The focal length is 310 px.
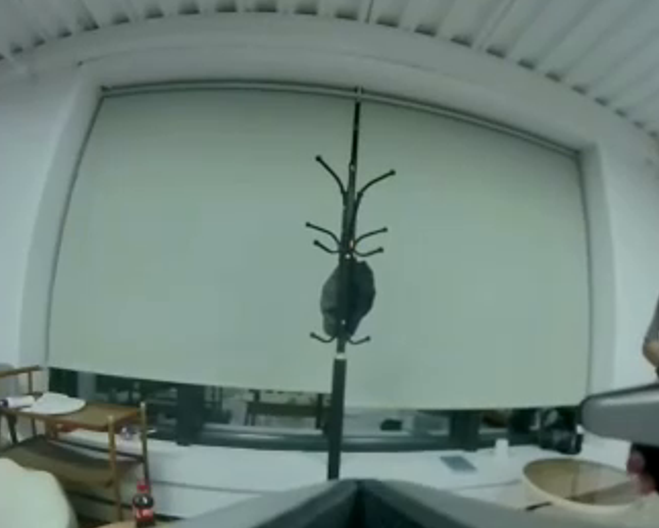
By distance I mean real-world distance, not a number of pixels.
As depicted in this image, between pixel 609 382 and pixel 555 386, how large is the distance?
363 millimetres

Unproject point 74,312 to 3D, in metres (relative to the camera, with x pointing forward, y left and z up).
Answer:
(1.432, 1.415, -0.212)

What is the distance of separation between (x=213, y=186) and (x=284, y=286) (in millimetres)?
681

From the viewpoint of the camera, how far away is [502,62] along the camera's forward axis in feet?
5.654

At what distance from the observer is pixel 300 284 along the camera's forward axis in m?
1.565

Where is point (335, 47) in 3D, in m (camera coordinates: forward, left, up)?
(1.643, -0.022, 1.245)

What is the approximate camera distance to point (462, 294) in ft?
5.295

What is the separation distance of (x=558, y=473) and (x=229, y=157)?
237.6 centimetres

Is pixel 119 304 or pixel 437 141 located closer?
pixel 119 304

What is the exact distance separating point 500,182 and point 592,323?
44.19 inches

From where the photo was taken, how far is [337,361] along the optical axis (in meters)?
1.017

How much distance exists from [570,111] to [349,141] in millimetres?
1550

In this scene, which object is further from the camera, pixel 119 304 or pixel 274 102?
pixel 274 102

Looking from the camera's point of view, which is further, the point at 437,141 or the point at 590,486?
the point at 437,141

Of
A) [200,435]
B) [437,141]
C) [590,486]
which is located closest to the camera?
[590,486]

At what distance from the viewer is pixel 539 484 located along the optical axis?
0.915 m

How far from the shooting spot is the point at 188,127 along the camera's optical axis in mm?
1724

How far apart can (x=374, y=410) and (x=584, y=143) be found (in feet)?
7.785

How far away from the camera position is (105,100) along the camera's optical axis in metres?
1.743

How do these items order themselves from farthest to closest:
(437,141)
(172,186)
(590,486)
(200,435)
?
(437,141) → (172,186) → (200,435) → (590,486)

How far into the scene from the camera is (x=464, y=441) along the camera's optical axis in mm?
1488

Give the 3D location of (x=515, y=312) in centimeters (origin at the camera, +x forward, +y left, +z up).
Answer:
(161.5, -109.0, -25.7)

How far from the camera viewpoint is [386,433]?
160.4cm
